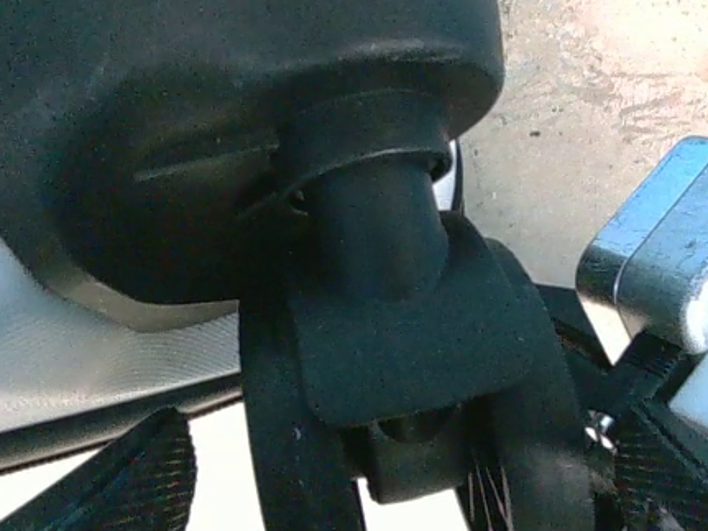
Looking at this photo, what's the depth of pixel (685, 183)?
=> approximately 105 millimeters
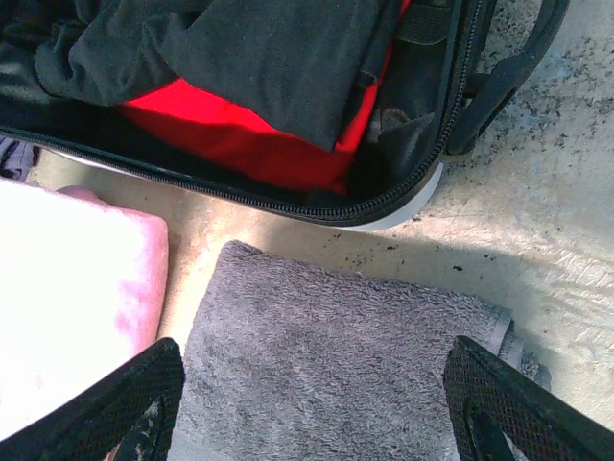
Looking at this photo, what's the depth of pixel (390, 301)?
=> approximately 194 millimeters
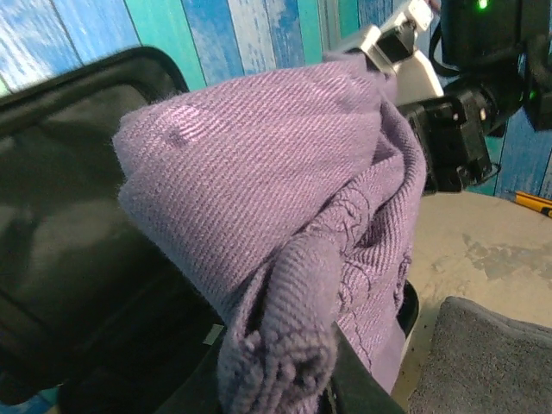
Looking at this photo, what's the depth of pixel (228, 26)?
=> approximately 615 millimeters
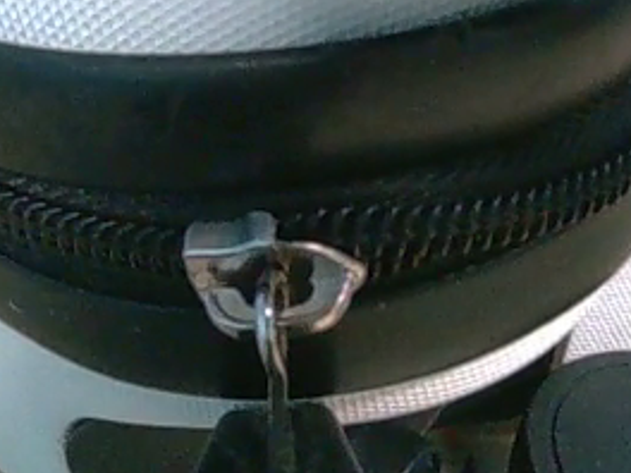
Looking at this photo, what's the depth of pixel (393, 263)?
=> approximately 86 millimeters
